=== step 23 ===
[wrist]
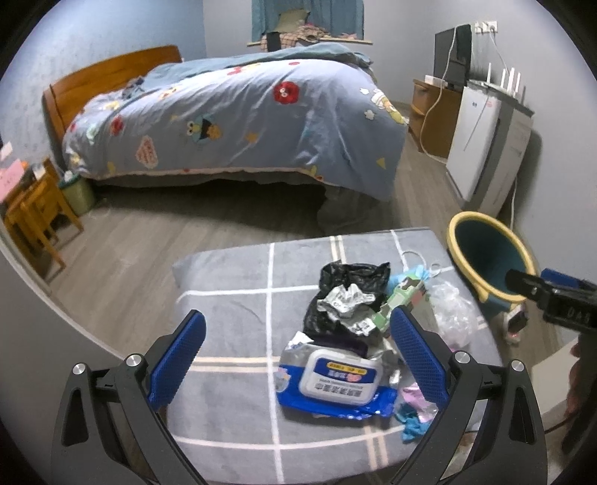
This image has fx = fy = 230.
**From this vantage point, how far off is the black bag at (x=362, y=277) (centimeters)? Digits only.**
32.7

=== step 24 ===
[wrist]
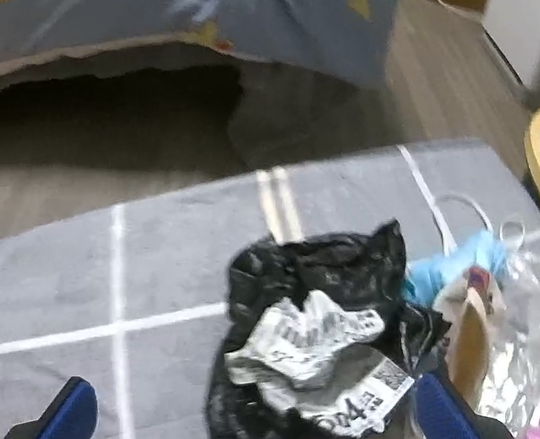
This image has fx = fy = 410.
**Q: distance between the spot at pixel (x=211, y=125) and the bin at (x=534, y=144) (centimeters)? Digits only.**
54.5

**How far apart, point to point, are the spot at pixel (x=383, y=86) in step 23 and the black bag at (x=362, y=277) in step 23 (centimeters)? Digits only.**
306.3

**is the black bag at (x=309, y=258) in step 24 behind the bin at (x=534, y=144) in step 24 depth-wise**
No.

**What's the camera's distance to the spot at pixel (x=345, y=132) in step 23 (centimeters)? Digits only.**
55.7

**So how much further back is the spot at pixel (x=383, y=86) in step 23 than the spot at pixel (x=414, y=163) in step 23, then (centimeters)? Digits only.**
111.2

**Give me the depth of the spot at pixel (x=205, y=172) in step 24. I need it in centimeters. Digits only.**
66.0

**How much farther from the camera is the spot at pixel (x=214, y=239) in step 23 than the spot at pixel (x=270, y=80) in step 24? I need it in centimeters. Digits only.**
19.5

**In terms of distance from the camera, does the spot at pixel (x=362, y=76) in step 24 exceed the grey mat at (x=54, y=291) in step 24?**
Yes.

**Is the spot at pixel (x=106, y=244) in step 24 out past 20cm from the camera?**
Yes.

